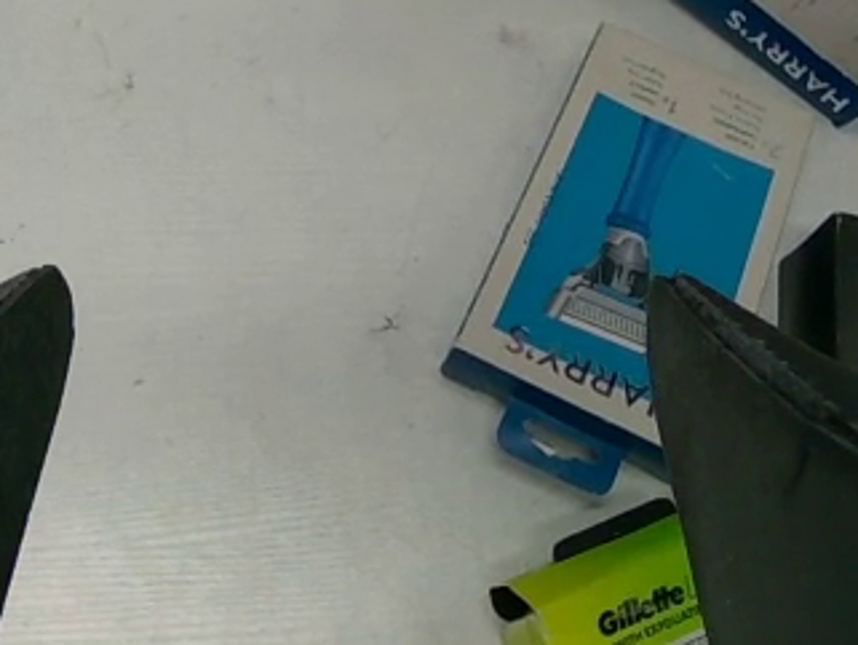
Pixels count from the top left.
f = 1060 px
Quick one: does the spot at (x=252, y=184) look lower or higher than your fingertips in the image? In the image, the spot at (x=252, y=184) appears higher than the fingertips.
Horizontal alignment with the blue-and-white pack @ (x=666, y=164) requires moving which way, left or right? That's right.
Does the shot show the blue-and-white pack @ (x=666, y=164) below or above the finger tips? The blue-and-white pack @ (x=666, y=164) appears above the finger tips in the shot.
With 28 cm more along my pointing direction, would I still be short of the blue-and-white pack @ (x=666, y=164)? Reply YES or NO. NO
